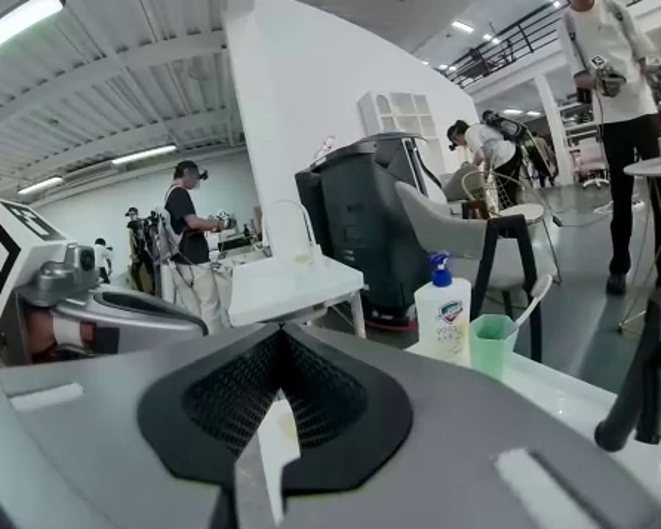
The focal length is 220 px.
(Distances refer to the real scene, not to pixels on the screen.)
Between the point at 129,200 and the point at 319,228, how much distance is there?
11.870ft

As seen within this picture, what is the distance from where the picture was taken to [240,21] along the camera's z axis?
3.075ft

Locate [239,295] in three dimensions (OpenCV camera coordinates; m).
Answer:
(-0.345, 0.130, 0.829)

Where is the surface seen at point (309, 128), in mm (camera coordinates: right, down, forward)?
(-187, -1424, 2075)

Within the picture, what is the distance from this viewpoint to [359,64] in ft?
7.190

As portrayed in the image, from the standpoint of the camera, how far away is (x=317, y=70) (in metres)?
1.985

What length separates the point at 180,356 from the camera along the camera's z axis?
0.216 ft

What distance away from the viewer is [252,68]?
108.1 cm

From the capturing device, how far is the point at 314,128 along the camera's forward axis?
210.3 cm

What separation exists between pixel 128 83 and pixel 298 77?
76.59 inches

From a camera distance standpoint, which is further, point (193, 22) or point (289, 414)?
point (193, 22)

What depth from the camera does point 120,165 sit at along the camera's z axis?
8.378 ft

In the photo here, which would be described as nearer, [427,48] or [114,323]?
[114,323]

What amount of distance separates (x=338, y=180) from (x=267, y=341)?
4.059 feet

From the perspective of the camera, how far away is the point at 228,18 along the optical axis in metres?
0.897

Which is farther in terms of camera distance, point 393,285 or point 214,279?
point 214,279

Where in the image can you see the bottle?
(440, 313)

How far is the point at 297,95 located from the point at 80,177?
4.080 meters
